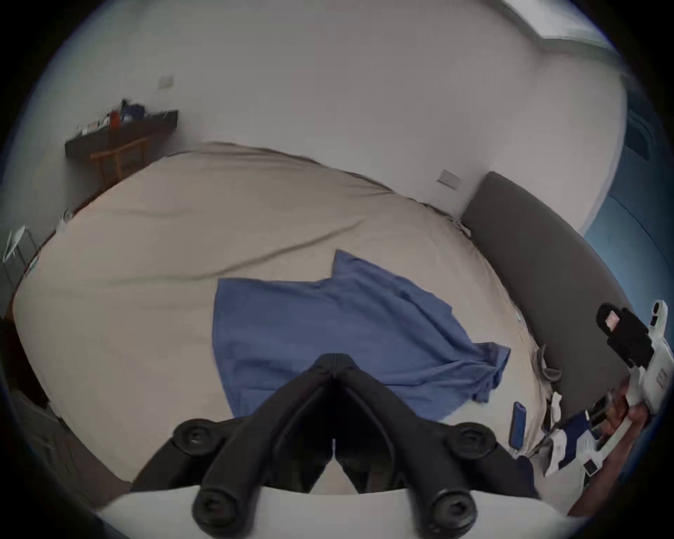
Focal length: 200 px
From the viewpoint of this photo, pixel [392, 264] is 23.7 inches away.
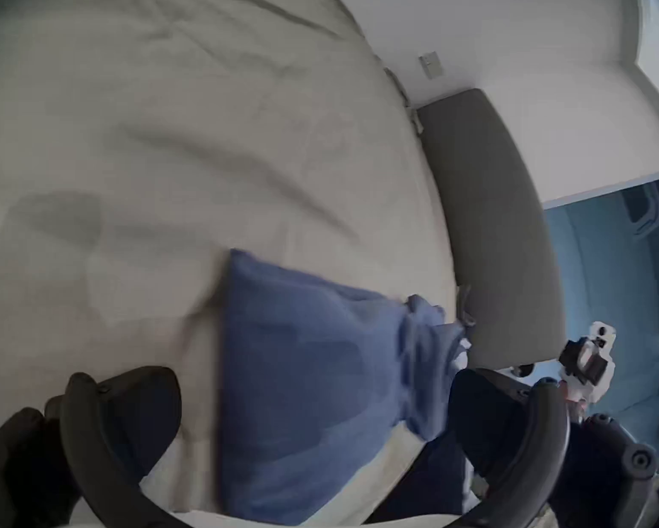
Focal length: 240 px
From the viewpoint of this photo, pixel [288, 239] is 5.9 inches away.
